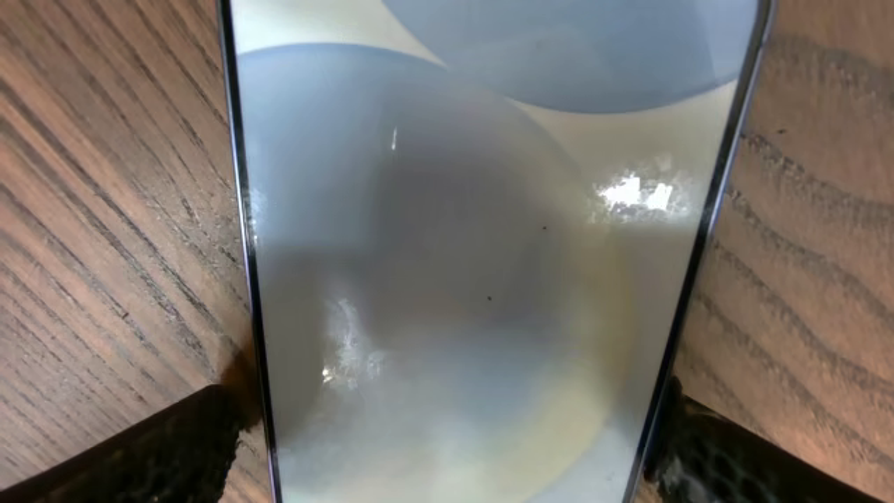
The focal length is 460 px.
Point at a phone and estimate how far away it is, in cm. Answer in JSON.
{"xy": [485, 141], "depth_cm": 6.9}
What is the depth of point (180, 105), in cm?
7.5
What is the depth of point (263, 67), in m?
0.066
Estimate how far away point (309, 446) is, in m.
0.091
